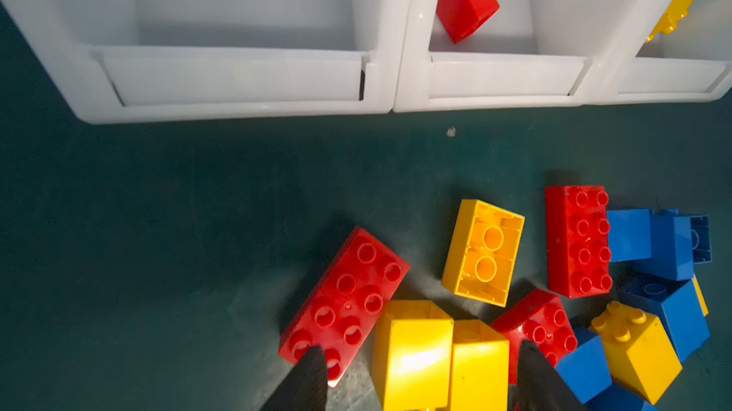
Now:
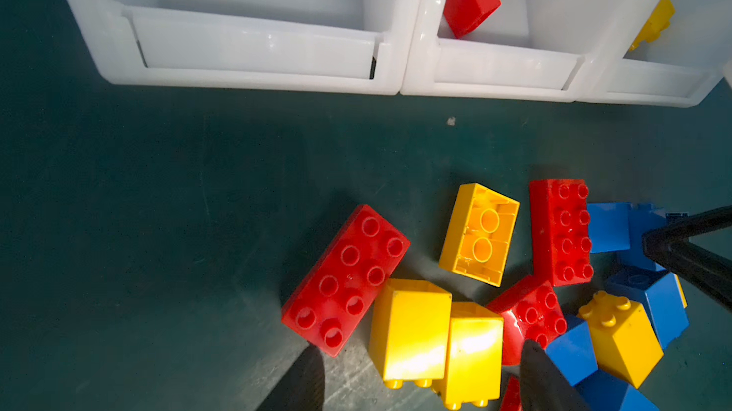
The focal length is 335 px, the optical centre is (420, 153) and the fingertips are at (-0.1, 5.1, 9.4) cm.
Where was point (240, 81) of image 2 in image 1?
[223, 112]
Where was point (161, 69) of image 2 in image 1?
[139, 106]
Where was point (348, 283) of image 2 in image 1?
[345, 312]
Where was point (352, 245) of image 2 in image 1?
[348, 273]
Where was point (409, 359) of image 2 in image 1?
[410, 389]
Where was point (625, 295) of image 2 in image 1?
[641, 306]
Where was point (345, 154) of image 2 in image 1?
[340, 174]
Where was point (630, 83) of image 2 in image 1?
[644, 82]
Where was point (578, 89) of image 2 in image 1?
[586, 93]
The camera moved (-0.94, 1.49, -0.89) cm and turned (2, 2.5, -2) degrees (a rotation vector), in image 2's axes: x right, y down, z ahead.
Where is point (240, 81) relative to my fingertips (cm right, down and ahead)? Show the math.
Same point in image 1: (223, 112)
Lens distortion: small
Without the rotation = (223, 112) rotated by (-2, -2.5, 2) degrees = (205, 116)
Shift in x = 205 - 240 = -35 px
Pixels from centre = 205 - 420 = -215 px
Depth = (focal length * move right - pixels from centre * move ahead) / shift = (335 * (-0.94) - (-215) * (-0.89)) / (-35) = (-314.9 - 191.35) / (-35) = -506.25 / (-35) = 14.5 cm
Right of the camera ~ -7.8 cm
Down from the camera ~ -2.9 cm
From the fingertips = (right, down, depth) - fingertips = (-7.8, -2.9, 14.5) - (-0.1, 5.1, 9.4) = (-7.7, -8.0, 5.1) cm
If I closed now, would that point be between the fingertips? no
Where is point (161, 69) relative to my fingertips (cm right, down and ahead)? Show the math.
Same point in image 1: (139, 106)
Lens distortion: small
Without the rotation = (139, 106) rotated by (-2, -2.5, 2) degrees = (116, 106)
Shift in x = 116 - 161 = -45 px
Pixels from centre = 116 - 420 = -304 px
Depth = (focal length * move right - pixels from centre * move ahead) / shift = (335 * (-0.94) - (-304) * (-0.89)) / (-45) = (-314.9 - 270.56) / (-45) = -585.46 / (-45) = 13.0 cm
Right of the camera ~ -10.1 cm
Down from the camera ~ -3.1 cm
From the fingertips = (right, down, depth) - fingertips = (-10.1, -3.1, 13.0) - (-0.1, 5.1, 9.4) = (-10.0, -8.2, 3.6) cm
If I closed now, would that point be between the fingertips? no
